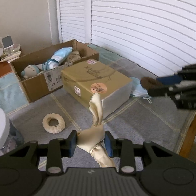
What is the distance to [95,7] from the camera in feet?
1.475

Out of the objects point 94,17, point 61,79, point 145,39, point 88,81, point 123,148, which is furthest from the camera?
point 94,17

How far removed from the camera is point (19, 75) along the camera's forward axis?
0.323 meters

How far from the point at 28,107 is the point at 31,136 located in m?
0.082

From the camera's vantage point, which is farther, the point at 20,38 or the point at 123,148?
the point at 20,38

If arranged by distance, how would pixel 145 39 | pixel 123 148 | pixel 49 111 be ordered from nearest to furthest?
pixel 123 148 < pixel 49 111 < pixel 145 39

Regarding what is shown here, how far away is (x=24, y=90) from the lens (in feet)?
0.777

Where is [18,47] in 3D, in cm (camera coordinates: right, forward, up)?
(-52.2, 66.4, 35.0)

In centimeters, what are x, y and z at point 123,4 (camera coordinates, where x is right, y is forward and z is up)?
(9.7, 35.1, 33.9)

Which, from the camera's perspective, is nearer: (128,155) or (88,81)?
(128,155)

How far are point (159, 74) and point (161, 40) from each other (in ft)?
0.385

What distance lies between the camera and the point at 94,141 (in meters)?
0.138

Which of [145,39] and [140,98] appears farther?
[145,39]

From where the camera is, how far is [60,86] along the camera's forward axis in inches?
12.18

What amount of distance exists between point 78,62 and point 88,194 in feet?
0.963

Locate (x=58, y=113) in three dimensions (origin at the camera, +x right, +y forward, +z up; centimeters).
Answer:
(-8.3, 25.6, -3.2)

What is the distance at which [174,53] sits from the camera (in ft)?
1.014

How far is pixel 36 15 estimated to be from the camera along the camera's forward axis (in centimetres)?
70.0

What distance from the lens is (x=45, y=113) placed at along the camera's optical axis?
0.833 feet

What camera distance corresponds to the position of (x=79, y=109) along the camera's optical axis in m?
0.265

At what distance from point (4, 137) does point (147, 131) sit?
256mm

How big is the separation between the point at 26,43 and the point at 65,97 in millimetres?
804

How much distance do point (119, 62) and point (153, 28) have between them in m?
0.169
